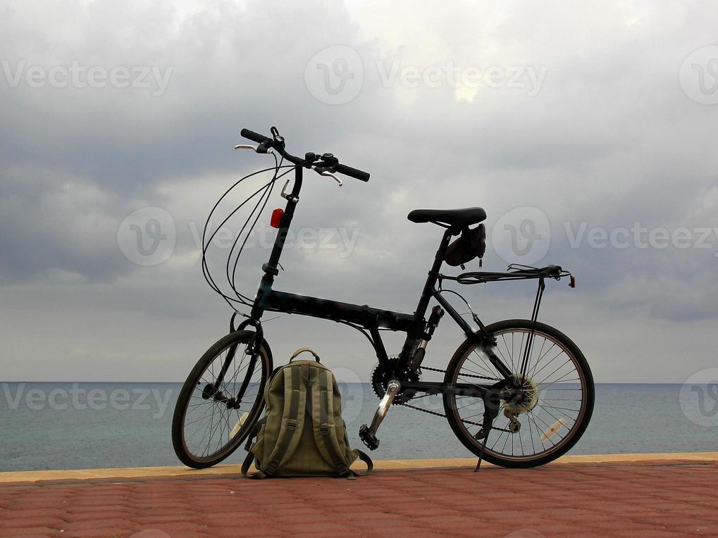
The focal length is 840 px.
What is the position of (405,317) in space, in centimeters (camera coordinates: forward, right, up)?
(494, 28, -29)

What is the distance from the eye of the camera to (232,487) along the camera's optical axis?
3986 mm

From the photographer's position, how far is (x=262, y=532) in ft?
9.25

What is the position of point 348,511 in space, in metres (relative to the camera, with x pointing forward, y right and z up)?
(3.26, -0.04, -0.94)

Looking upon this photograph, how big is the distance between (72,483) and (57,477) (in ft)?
1.20

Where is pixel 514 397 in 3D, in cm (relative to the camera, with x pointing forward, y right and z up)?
(494, 92, -76)

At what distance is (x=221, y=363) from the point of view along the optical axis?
4781 millimetres

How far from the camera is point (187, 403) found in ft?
15.0

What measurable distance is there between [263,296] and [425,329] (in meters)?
0.97

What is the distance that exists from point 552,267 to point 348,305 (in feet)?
3.98

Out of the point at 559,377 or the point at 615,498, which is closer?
the point at 615,498

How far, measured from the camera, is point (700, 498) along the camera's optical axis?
366 cm

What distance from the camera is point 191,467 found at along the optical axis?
482 centimetres

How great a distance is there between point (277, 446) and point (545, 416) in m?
1.67

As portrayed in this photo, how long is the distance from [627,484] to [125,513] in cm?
242

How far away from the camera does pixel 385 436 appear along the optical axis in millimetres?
42054

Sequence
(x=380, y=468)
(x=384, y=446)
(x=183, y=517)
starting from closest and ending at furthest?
1. (x=183, y=517)
2. (x=380, y=468)
3. (x=384, y=446)

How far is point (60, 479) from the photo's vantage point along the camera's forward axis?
14.3 ft

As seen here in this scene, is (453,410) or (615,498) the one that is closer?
(615,498)

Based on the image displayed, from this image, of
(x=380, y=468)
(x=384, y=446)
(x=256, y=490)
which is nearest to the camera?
(x=256, y=490)

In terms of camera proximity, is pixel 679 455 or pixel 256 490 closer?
pixel 256 490

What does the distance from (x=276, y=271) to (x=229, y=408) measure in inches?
32.3

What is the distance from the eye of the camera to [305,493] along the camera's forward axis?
3769mm
